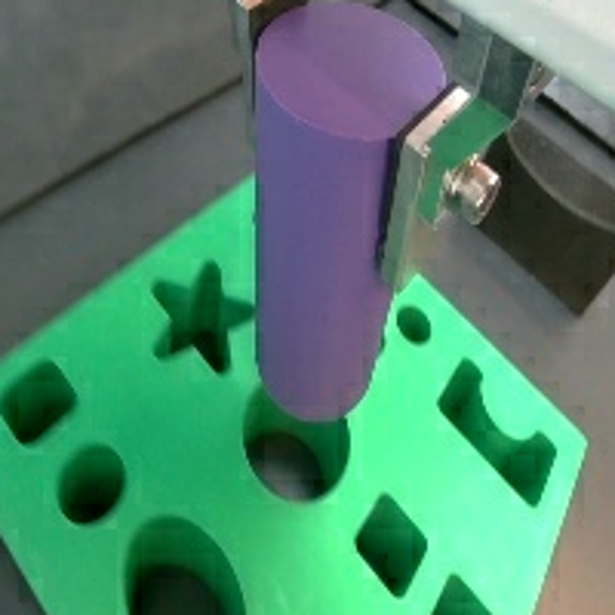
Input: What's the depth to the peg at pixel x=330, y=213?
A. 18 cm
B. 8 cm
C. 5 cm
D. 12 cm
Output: D
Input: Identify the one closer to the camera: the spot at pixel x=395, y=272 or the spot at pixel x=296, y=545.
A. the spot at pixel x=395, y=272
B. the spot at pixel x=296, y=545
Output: A
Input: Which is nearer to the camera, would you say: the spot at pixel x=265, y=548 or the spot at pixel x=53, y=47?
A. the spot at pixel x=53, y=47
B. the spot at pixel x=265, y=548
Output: B
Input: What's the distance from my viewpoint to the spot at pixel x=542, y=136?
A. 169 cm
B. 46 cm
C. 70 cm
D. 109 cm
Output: B
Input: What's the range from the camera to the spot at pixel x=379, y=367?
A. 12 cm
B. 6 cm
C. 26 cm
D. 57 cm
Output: C
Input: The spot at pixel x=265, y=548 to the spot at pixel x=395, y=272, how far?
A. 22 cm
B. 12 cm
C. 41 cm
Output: B
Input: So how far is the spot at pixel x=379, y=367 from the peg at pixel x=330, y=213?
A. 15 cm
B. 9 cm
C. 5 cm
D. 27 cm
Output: A
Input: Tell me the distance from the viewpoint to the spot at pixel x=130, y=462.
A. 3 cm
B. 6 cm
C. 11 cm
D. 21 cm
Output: D
